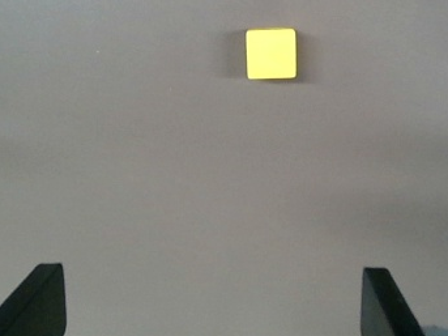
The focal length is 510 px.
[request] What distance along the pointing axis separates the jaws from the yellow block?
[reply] Roughly 362 millimetres.
